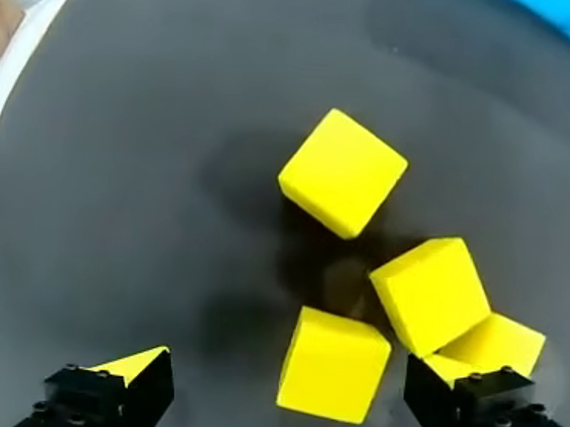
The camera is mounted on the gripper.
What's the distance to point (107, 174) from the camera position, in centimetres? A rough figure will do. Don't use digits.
Thirteen centimetres.

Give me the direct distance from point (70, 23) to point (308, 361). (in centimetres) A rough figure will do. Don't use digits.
Twenty-three centimetres.

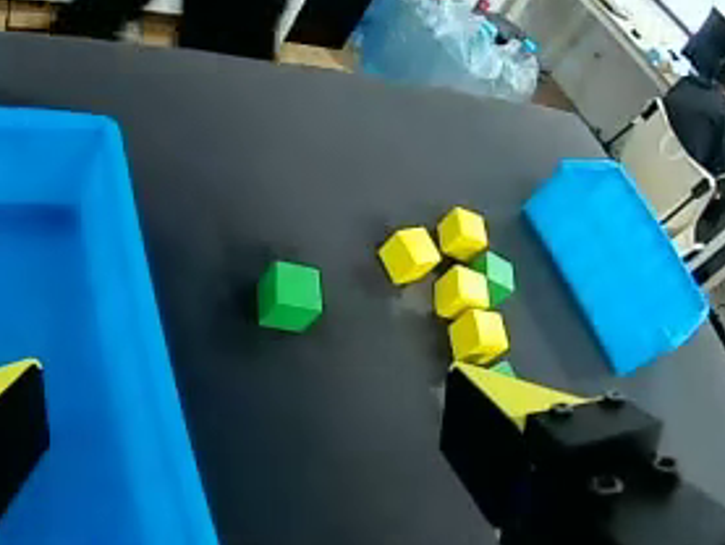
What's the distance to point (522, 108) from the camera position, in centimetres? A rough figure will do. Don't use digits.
Seventy-eight centimetres.

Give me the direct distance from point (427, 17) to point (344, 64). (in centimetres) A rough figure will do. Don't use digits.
Thirty-eight centimetres.

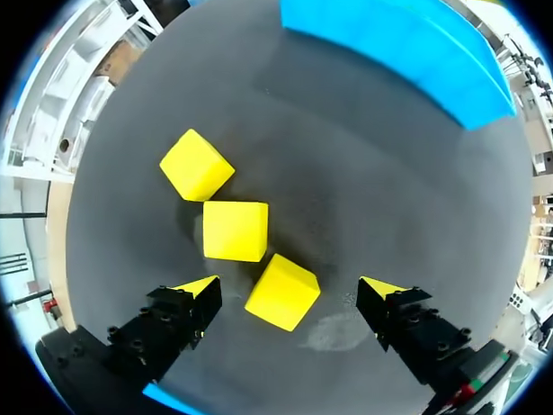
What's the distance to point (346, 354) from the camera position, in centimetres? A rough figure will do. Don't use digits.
Eleven centimetres.

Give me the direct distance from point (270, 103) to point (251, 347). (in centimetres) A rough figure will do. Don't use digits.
Nineteen centimetres.

